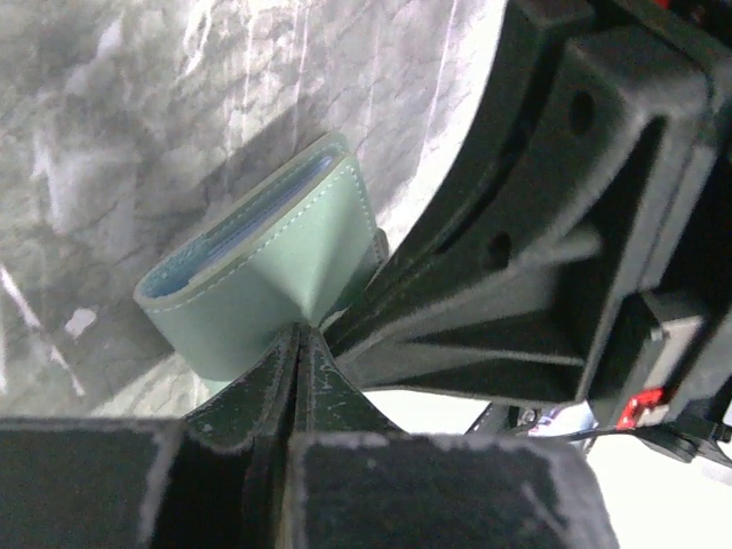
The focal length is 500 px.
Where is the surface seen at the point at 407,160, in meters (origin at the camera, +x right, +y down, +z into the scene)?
(0.016, -0.046, 0.201)

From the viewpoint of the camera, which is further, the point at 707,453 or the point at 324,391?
the point at 707,453

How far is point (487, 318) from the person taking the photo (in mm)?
136

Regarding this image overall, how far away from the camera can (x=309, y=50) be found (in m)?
0.144

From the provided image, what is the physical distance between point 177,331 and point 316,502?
104 mm

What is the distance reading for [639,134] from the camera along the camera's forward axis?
8.1 centimetres

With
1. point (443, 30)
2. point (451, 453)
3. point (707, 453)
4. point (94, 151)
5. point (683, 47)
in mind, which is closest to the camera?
point (451, 453)

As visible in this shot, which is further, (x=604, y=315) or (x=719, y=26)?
(x=604, y=315)

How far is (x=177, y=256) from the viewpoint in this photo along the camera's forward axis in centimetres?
12.7

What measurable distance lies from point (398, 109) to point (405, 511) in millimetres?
172

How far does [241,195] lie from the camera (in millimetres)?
142

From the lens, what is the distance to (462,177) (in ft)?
0.407

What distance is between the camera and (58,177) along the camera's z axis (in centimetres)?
10.2

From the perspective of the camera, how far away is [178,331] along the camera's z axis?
0.406ft

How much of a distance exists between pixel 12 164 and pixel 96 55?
0.029m

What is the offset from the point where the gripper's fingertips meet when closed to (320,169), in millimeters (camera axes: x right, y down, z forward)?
(5, -50, 2)

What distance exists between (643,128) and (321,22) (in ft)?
0.324

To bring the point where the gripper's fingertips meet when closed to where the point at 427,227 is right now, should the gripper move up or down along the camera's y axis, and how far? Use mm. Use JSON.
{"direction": "up", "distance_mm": 31}

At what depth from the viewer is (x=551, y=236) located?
0.097m

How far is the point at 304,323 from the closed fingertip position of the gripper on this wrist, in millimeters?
4

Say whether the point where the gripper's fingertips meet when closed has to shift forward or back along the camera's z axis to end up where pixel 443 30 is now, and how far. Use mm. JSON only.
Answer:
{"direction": "forward", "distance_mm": 42}

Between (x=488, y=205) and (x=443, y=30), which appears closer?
(x=488, y=205)

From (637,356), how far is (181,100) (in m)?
0.122

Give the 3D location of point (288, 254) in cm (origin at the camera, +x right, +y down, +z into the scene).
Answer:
(-2.1, -0.5, 13.2)

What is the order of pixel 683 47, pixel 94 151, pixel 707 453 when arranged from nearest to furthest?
pixel 683 47 → pixel 94 151 → pixel 707 453

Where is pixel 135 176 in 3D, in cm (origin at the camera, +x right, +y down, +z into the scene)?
(-5.6, -2.4, 11.5)

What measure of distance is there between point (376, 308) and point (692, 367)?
0.075 meters
